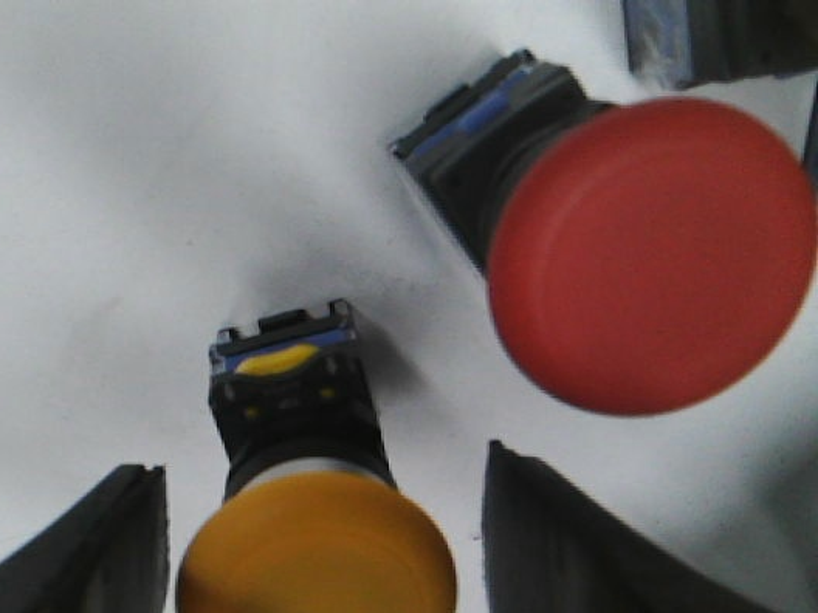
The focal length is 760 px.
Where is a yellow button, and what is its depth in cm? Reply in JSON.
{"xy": [316, 584], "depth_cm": 10.0}
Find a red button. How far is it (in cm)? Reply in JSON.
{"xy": [651, 262], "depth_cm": 8.7}
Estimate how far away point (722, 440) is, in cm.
18.8
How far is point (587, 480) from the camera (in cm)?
18.9
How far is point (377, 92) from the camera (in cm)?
15.2
